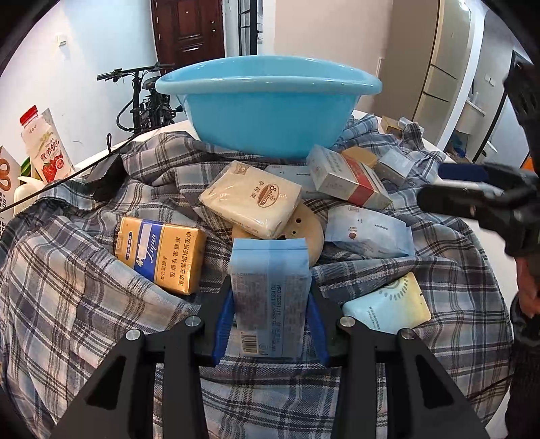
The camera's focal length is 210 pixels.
Prompt: Distance to the blue basin at (x=266, y=101) exceeds distance to the pale blue tissue pack at (x=270, y=297) by how much?
Response: 2.1 inches

Prompt: How far away does the gold box at (x=158, y=256) sit from the point where this was shot?
Response: 5.9 inches

Prompt: If I'm looking through this camera, how far away is the cream pack at (x=251, y=199)?
Response: 6.6 inches

Prompt: What's the depth of the yellow-blue pouch at (x=388, y=304) in this frame?
Response: 5.5 inches

